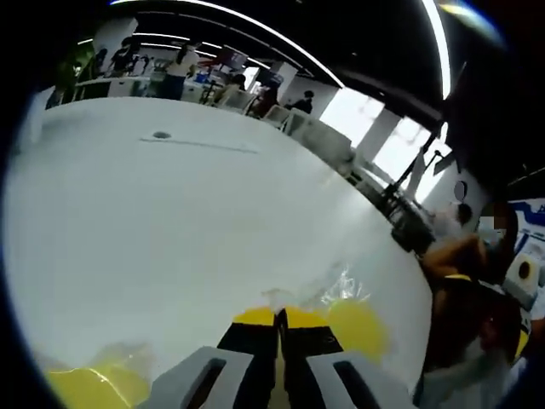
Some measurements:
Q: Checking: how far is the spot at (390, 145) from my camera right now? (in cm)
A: 358.8 centimetres
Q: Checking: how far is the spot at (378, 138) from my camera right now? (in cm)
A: 375.9 centimetres
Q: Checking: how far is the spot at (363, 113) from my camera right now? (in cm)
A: 386.1 centimetres
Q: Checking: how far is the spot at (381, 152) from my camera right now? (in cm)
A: 379.1 centimetres
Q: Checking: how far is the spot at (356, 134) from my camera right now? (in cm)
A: 411.3 centimetres
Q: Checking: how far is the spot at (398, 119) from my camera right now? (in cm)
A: 330.1 centimetres
